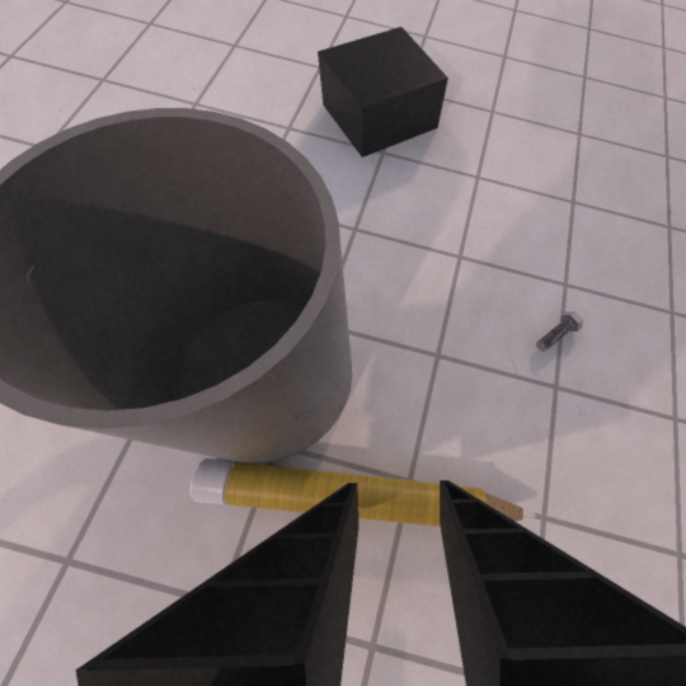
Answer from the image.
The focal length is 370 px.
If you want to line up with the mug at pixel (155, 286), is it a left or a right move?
left
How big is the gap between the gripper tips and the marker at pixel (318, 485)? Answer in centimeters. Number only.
3.1
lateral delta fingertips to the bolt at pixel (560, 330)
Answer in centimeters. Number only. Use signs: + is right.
+7.7
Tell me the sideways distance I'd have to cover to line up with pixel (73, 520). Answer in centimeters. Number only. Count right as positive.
-12.1
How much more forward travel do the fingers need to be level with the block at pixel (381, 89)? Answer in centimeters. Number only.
8.9
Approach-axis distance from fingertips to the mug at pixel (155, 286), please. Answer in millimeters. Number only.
12
